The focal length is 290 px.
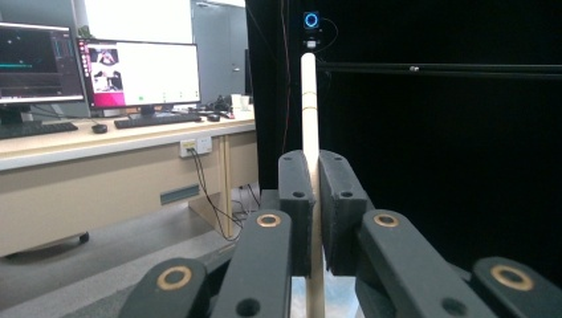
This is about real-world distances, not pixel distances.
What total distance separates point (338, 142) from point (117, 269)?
1.307 m

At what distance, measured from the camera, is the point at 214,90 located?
4.334 metres

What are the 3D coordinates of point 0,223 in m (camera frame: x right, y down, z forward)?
(-1.067, 0.243, 1.088)

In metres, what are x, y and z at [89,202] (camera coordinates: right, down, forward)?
(-0.846, 0.189, 1.258)

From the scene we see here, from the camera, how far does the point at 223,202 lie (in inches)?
66.92

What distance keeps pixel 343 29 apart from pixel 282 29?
262mm

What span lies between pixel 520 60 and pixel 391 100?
0.396 metres

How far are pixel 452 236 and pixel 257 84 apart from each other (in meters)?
0.990

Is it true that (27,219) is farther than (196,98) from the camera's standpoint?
No

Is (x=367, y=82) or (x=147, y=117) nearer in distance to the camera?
(x=367, y=82)

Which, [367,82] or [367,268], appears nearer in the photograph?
[367,268]

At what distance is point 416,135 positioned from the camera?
1051mm

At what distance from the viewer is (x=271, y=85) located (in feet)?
4.408

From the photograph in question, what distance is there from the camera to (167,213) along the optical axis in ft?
6.697

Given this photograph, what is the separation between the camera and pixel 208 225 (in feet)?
6.217

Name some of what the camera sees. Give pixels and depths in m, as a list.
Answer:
- chopstick (308, 113): 0.135 m

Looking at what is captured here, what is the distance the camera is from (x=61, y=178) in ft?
3.840

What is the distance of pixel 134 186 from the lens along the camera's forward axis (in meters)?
1.361
